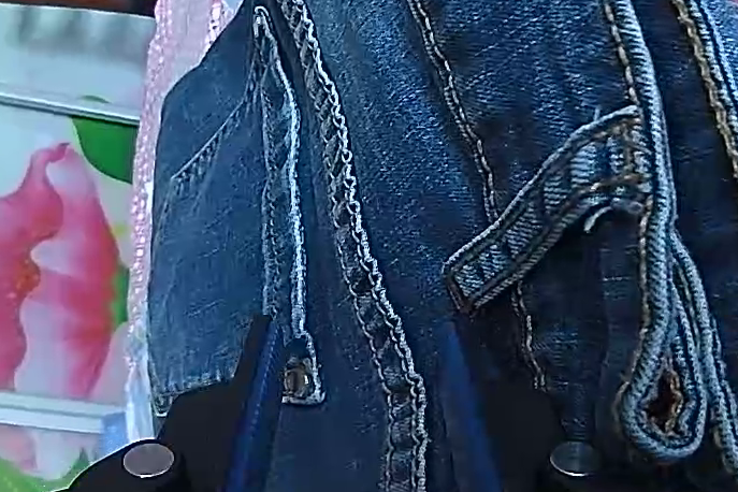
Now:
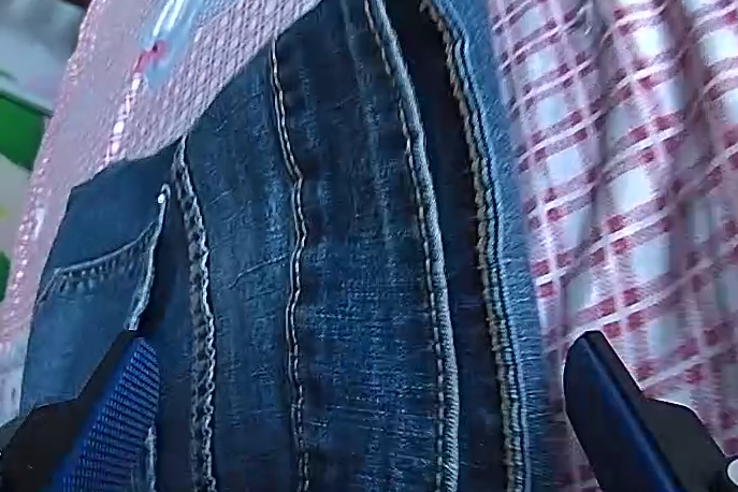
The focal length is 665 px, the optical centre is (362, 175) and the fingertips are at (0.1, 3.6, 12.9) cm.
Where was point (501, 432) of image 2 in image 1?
out of view
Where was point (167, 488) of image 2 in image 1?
[321, 320]
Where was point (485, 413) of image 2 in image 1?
out of view
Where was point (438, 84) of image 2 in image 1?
out of view
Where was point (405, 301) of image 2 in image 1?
out of view
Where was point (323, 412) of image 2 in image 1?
[476, 67]
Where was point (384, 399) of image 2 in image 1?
[532, 2]
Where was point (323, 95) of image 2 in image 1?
out of view
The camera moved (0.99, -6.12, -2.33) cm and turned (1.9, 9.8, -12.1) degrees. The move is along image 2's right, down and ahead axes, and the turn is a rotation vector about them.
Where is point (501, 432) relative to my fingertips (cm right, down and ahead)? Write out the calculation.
Match in image 1: out of view, so can't triangulate
Depth by eye ≈ 11.0 cm
Right of the camera ≈ 2.5 cm
Down from the camera ≈ 4.6 cm
Offset = (right, down, depth) − fingertips = (2.5, 4.6, 11.0) − (0.1, 3.6, 12.9) = (2.4, 1.0, -1.9) cm
Would the fingertips close on that exact spot? maybe
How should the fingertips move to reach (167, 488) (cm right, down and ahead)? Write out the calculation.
Match in image 1: (321, 320)
Lens distortion: too large to triangulate
Depth by eye ≈ 17.9 cm
Right of the camera ≈ -5.9 cm
Down from the camera ≈ 9.5 cm
Offset = (right, down, depth) − fingertips = (-5.9, 9.5, 17.9) − (0.1, 3.6, 12.9) = (-6.0, 5.9, 5.0) cm
Would the fingertips close on that exact spot? no
